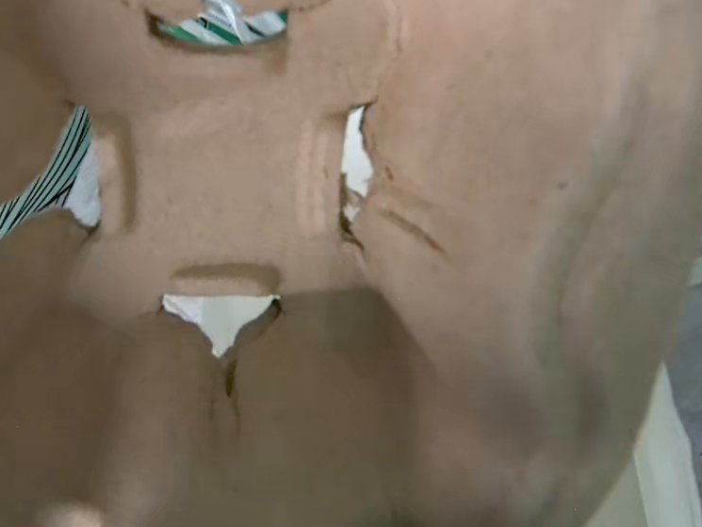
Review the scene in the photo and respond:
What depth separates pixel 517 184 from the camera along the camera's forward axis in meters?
0.080

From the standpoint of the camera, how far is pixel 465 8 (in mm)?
75

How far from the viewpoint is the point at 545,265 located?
0.080 meters

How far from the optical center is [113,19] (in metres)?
0.082

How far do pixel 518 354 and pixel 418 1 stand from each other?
4.2 centimetres

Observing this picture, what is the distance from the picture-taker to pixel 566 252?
8.0 cm

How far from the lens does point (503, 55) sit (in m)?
0.076

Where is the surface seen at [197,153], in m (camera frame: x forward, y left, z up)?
(0.109, 0.027, 0.018)

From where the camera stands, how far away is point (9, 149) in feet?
0.269

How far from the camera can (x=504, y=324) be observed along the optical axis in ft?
0.284

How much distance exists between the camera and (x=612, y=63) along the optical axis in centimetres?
7.0

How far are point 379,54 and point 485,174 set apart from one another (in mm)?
22

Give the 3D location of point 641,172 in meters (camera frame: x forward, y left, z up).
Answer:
(0.075, -0.029, 0.009)

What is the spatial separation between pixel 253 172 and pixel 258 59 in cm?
2.1

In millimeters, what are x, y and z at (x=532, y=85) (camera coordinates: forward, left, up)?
(76, -19, 18)
